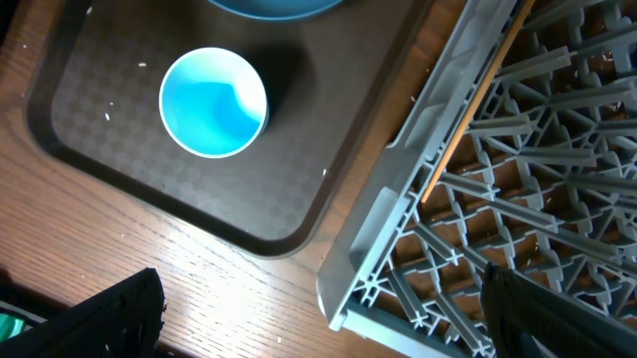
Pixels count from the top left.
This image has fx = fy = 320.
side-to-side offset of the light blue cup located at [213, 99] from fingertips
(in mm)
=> 88mm left
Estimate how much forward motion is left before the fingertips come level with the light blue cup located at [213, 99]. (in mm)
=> ~204mm
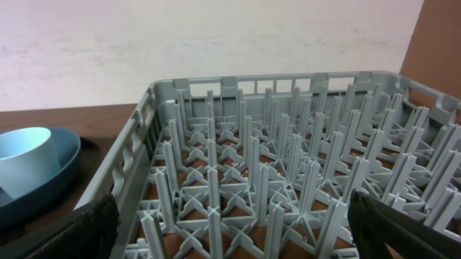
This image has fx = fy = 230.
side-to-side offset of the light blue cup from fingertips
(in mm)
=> 237mm left
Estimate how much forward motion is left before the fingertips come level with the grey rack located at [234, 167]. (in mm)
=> ~220mm
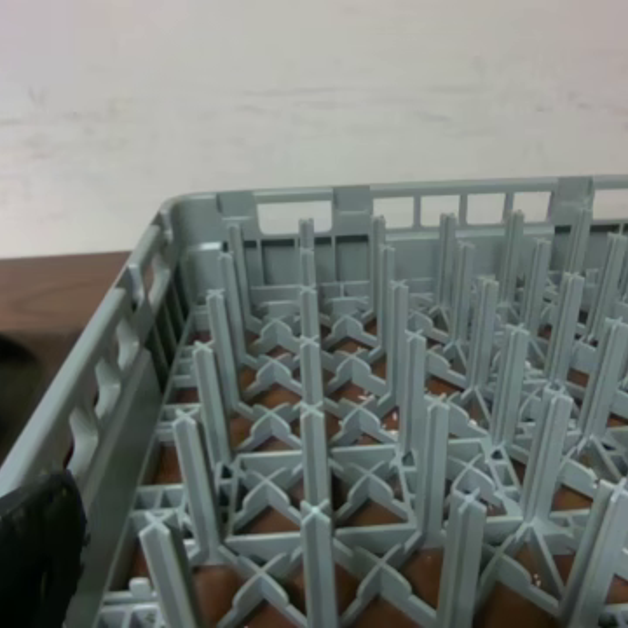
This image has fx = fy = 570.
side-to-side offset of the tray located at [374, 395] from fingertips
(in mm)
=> 13mm right
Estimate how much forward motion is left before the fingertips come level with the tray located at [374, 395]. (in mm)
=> ~239mm
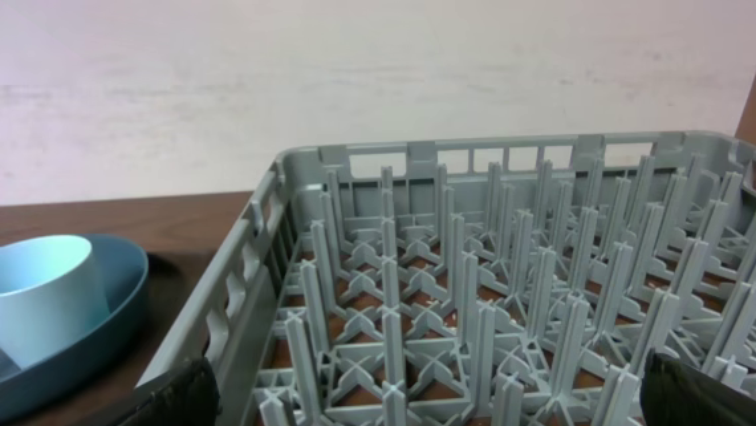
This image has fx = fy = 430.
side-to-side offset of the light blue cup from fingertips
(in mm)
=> 239mm left
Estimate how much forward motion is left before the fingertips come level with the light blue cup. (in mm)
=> ~160mm
